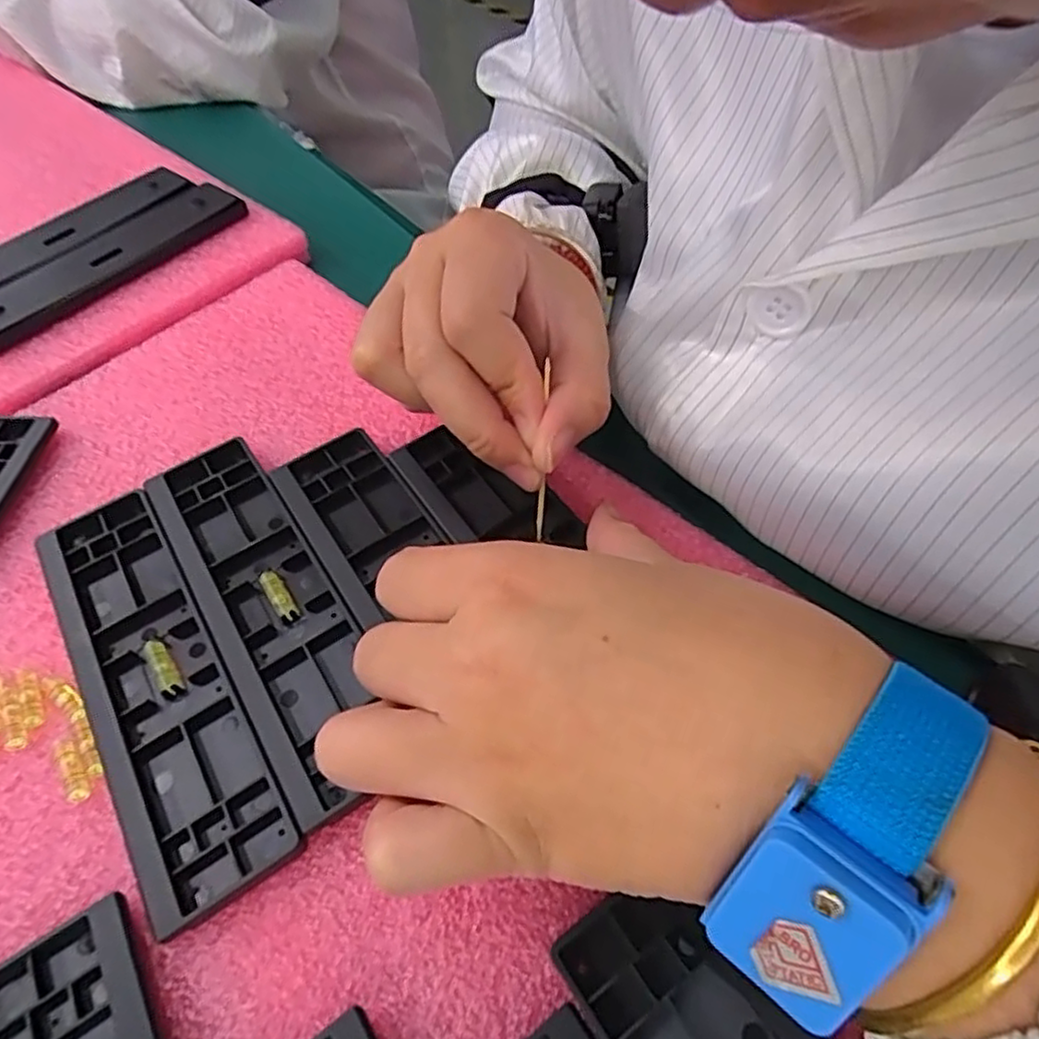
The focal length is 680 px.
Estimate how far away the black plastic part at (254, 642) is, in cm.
24.1
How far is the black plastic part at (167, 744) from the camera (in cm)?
22.7
